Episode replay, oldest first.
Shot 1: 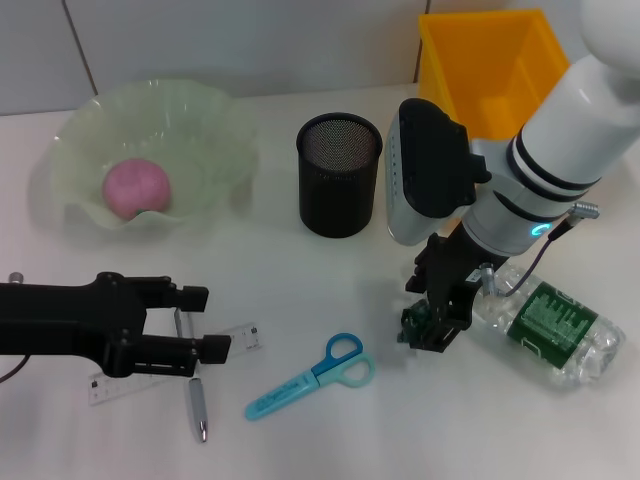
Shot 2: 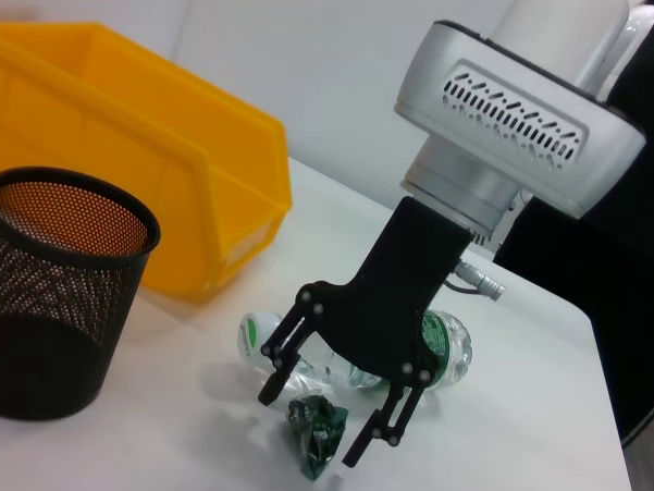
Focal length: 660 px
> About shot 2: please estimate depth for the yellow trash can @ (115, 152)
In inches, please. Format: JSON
{"value_in": 16.9}
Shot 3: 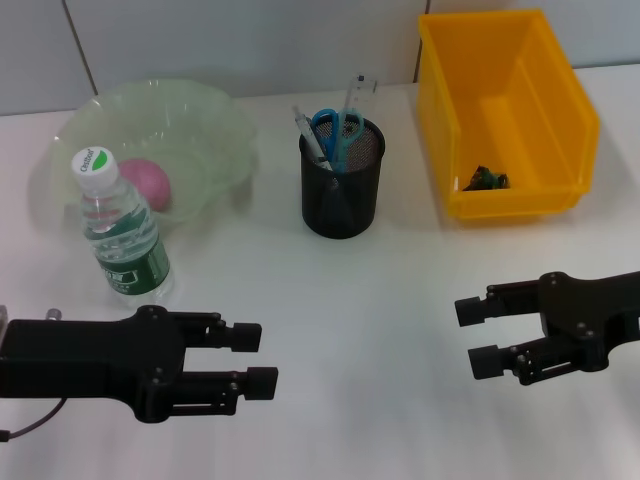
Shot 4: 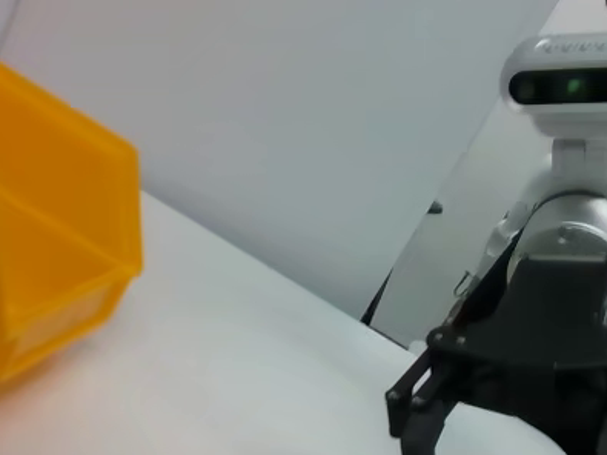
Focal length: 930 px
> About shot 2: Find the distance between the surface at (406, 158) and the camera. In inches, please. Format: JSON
{"value_in": 33.3}
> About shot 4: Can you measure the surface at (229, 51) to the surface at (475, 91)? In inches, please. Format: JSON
{"value_in": 8.4}
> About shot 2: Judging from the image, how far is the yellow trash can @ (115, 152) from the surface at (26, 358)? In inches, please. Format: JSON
{"value_in": 6.3}
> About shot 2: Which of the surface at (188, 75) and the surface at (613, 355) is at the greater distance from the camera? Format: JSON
{"value": "surface at (613, 355)"}
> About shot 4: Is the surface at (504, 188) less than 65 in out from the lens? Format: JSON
{"value": false}
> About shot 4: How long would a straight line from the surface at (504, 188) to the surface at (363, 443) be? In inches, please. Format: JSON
{"value_in": 77.1}
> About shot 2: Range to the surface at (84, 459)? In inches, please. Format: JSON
{"value_in": 12.8}
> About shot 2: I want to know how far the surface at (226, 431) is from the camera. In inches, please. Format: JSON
{"value_in": 15.0}
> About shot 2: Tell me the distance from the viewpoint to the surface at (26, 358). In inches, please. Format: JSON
{"value_in": 12.4}
